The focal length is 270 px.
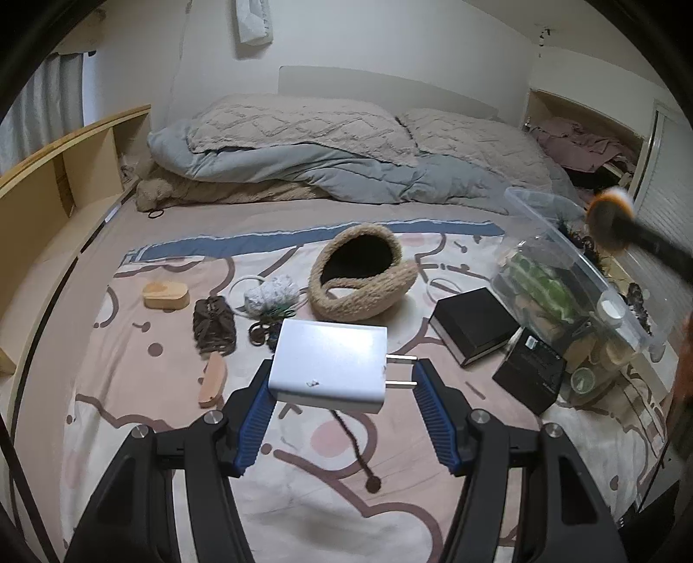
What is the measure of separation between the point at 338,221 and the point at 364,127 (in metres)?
0.325

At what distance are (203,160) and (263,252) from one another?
36.7 centimetres

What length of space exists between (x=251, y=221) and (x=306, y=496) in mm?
568

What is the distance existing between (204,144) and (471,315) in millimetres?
738

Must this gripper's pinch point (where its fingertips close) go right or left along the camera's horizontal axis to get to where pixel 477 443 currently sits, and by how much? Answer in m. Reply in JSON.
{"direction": "right", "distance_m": 0.041}

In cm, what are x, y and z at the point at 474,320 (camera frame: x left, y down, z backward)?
(-18.7, 3.3, -34.7)

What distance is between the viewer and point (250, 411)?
80mm

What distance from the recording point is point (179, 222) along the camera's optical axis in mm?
557

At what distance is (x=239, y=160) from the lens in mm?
577

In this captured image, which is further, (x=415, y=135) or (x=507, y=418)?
(x=415, y=135)

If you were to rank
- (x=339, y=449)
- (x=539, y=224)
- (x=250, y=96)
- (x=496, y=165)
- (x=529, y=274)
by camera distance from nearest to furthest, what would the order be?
(x=339, y=449), (x=539, y=224), (x=529, y=274), (x=250, y=96), (x=496, y=165)

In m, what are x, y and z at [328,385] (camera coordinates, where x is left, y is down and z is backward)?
(0.006, 0.033, -0.096)

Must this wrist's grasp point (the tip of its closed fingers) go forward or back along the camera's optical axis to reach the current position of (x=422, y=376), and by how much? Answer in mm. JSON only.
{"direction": "back", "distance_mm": 29}

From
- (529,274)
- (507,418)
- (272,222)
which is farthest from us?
(272,222)

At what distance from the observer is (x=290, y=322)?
11.2cm

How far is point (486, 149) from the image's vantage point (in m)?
0.785

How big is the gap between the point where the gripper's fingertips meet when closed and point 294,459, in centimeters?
18.2

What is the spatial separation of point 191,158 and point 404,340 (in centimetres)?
65.6

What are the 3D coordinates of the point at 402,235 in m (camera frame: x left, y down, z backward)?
(-0.120, -0.126, -0.523)

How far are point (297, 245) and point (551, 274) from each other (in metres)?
0.455

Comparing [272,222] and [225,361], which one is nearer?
[225,361]

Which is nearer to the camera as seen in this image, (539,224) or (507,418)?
(507,418)

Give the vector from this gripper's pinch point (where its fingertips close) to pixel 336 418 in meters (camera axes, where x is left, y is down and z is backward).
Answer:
(0.008, 0.103, -0.150)

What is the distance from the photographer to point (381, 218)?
25.86 inches

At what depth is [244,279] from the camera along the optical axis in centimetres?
42.2

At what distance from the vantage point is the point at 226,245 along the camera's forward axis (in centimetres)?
48.2

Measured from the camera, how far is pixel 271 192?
67.0cm
